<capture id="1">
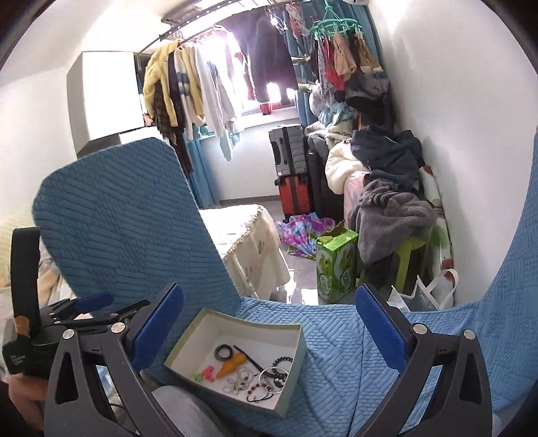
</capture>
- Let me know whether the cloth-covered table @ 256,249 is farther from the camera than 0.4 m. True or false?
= true
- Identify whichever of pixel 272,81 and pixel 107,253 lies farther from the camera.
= pixel 272,81
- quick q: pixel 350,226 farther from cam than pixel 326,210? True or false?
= false
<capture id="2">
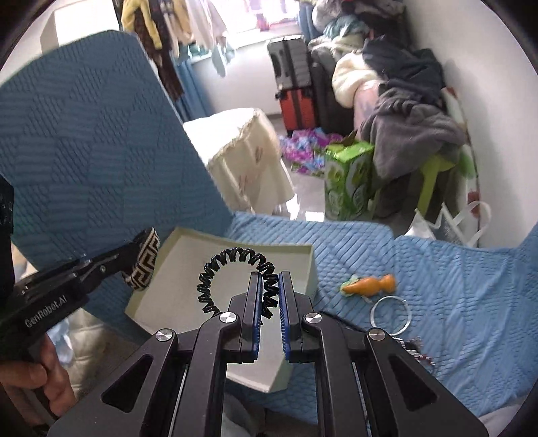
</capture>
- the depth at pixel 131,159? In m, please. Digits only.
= 0.25
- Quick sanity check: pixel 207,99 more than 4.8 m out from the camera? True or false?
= false
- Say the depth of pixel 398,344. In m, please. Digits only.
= 0.06
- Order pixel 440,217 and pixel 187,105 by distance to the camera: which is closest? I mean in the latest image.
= pixel 440,217
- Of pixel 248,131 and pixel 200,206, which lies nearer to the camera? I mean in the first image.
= pixel 248,131
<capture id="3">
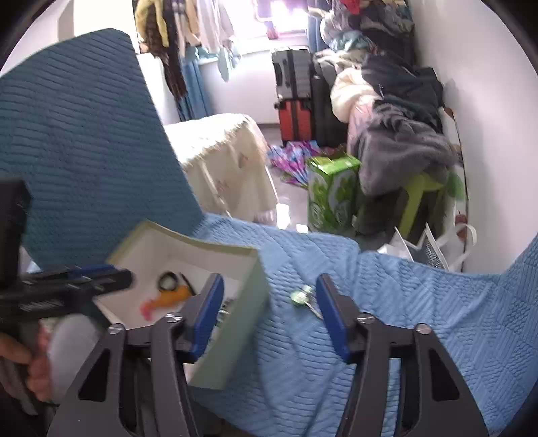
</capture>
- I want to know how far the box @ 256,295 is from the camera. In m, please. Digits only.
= 0.26
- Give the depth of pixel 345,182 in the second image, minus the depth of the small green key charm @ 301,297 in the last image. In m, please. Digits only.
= 0.42
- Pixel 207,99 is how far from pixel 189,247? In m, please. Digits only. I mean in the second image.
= 2.30
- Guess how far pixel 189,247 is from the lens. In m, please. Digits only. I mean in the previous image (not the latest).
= 0.36
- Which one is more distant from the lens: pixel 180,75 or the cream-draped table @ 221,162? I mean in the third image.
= pixel 180,75
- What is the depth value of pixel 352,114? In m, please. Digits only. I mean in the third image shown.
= 0.86
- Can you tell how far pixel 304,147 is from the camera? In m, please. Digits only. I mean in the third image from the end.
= 1.49
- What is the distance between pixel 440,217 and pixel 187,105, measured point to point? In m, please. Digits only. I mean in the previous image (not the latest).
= 2.37
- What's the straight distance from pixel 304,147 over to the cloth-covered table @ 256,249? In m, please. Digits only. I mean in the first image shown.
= 1.02
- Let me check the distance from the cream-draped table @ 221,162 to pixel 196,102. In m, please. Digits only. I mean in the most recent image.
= 1.91
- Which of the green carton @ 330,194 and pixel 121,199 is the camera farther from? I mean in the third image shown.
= green carton @ 330,194
